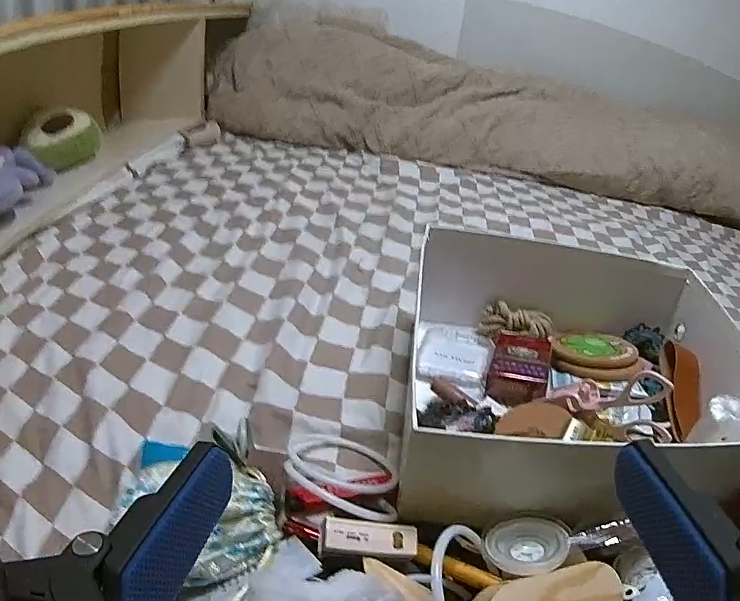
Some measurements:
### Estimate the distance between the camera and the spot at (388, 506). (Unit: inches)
11.6 in from the camera.

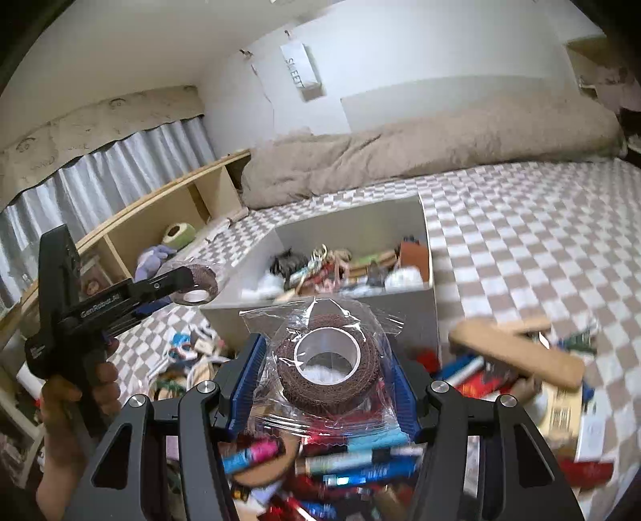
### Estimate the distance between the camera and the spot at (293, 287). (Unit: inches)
17.1 in from the camera.

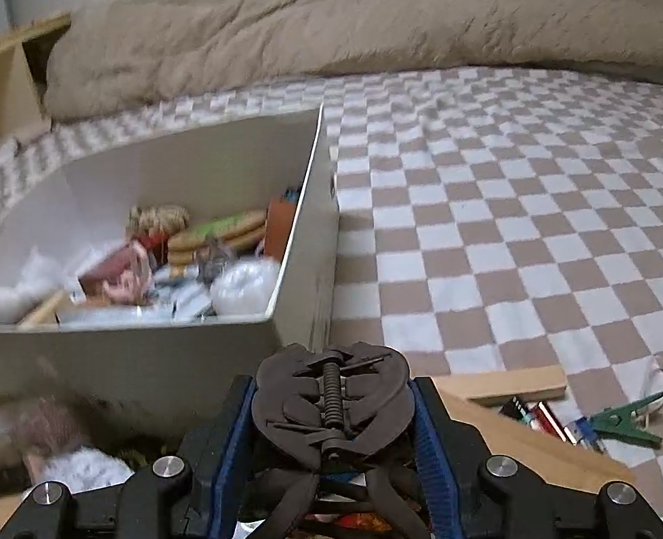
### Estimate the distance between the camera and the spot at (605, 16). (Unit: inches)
25.3 in from the camera.

